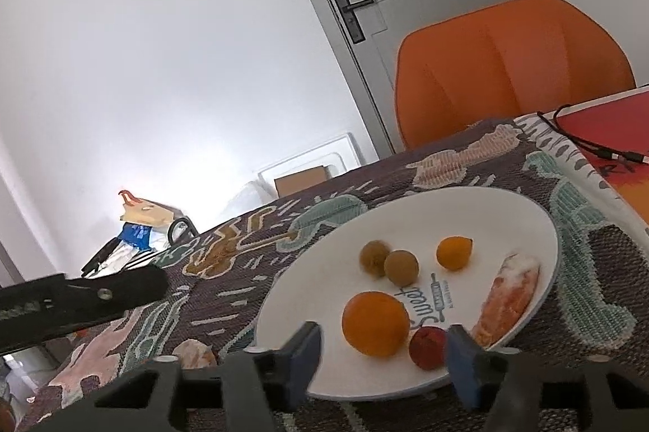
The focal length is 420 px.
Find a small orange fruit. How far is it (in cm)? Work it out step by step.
Position in the image: (453, 253)
Endpoints: (450, 271), (457, 236)
Size in the image = sqrt((457 - 450)**2 + (271 - 236)**2) = 36 px
Actual size ~ 2.6 cm
Depth = focal length * actual size / size in the image = 420 * 2.6 / 36 = 30.3 cm
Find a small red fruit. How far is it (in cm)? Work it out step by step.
Position in the image: (427, 348)
Endpoints: (425, 371), (428, 326)
Size in the image = sqrt((428 - 425)**2 + (371 - 326)**2) = 45 px
Actual size ~ 2.5 cm
Depth = focal length * actual size / size in the image = 420 * 2.5 / 45 = 23.3 cm
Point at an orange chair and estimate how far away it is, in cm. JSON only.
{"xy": [508, 64], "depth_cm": 76.5}
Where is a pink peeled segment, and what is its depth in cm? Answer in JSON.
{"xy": [508, 301], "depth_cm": 21.1}
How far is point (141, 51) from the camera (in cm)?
160.1
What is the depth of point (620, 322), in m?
0.196
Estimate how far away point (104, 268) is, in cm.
186.1
